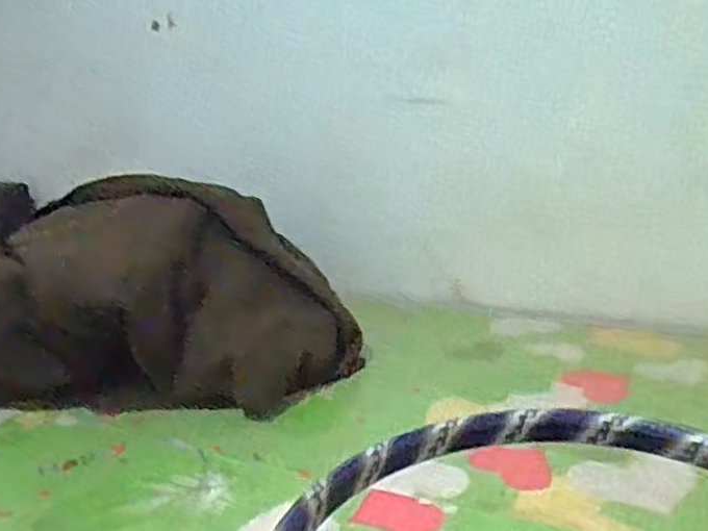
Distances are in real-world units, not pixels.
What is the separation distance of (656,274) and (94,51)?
1.24 m

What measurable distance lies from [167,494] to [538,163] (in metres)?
1.03

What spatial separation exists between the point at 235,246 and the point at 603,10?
85.8 cm

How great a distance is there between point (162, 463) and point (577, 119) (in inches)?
42.38

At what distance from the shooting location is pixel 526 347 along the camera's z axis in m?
1.43

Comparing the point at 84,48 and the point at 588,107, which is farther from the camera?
the point at 588,107

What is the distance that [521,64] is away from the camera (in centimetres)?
157.2

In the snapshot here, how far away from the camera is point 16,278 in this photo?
1.18m

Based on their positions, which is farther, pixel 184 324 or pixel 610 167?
pixel 610 167

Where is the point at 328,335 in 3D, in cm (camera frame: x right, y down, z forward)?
(-4.7, 12.7, 136.1)

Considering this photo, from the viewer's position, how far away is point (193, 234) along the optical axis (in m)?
1.36

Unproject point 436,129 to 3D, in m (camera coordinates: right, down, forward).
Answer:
(0.178, -0.294, 1.633)

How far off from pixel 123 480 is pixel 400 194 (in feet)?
2.90

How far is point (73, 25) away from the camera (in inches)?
52.87

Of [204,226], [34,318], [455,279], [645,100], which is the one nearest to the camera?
[34,318]

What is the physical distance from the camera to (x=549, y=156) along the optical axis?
163.1 centimetres

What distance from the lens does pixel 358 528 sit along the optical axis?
3.118ft

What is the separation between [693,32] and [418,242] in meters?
0.69

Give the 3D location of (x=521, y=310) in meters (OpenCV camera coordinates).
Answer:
(0.376, 0.102, 1.712)

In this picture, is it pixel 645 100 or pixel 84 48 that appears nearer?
pixel 84 48

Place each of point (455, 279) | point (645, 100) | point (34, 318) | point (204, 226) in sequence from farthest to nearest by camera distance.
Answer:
1. point (455, 279)
2. point (645, 100)
3. point (204, 226)
4. point (34, 318)

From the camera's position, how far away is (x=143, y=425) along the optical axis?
1202mm

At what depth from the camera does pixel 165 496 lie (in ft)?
3.52
